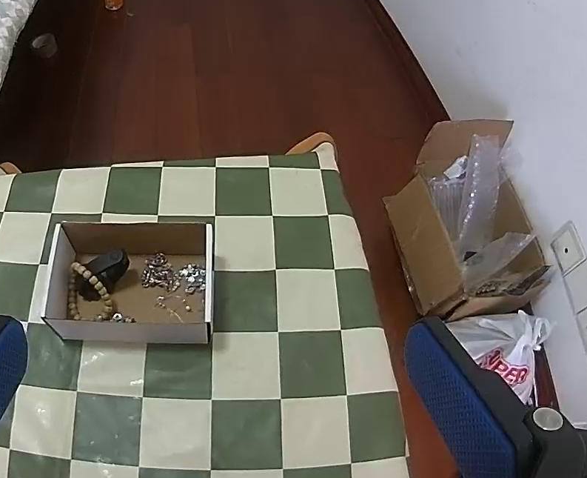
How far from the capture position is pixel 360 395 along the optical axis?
19.79 inches

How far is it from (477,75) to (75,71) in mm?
1250

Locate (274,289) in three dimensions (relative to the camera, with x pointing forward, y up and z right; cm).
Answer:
(55.4, -6.1, -2.2)

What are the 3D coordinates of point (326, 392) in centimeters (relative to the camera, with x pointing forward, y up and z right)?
(50.0, -17.4, 4.1)

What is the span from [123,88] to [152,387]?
3.620ft

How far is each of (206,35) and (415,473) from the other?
147.7 cm

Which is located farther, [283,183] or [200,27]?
[200,27]

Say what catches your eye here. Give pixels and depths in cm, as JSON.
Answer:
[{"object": "open carton", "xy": [443, 240], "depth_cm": 93.2}, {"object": "box", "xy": [130, 331], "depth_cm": 46.0}]

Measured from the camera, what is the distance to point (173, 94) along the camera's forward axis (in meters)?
1.306

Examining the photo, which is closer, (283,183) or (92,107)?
(283,183)

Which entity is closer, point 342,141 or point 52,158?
point 52,158

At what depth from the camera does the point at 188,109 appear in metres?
1.282

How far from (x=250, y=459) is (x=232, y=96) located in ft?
3.668

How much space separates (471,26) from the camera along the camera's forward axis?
1.093 m

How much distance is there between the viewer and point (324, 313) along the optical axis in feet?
1.799

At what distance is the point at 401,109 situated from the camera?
4.644 ft

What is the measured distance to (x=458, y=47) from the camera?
1.180 metres

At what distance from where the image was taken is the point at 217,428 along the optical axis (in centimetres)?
46.1
